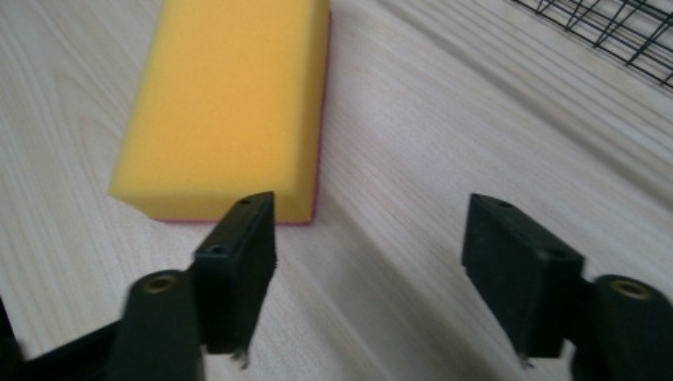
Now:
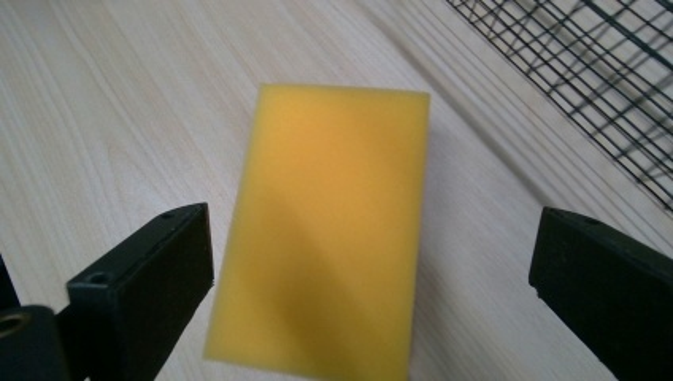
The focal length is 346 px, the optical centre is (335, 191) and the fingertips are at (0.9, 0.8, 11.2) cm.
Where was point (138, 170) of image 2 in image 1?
[84, 93]
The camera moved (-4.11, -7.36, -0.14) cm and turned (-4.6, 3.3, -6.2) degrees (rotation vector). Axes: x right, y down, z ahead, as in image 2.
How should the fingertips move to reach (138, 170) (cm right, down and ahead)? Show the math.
In image 1: (84, 93)
Lens distortion: small
Corrected for the turn = (84, 93) rotated by (4.6, -3.3, 6.2) degrees = (59, 27)
Parallax in y = 27 - 170 = -143 px
Pixels from centre = 27 - 191 = -164 px
Depth = (focal length * move down - pixels from centre * move ahead) / parallax = (346 * (-7.36) - (-164) * (-0.14)) / (-143) = (-2546.56 - 22.96) / (-143) = -2569.52 / (-143) = 18.0 cm
Right of the camera = (x - centre x) * depth / focal length = (138 - 335) * 18.0 / 346 = -10.2 cm
Down from the camera = (y - centre y) * depth / focal length = (170 - 191) * 18.0 / 346 = -1.1 cm
Offset = (right, down, depth) - fingertips = (-10.2, -1.1, 18.0) - (0.9, 0.8, 11.2) = (-11.1, -1.9, 6.8) cm
Is that point where the fingertips would close? no
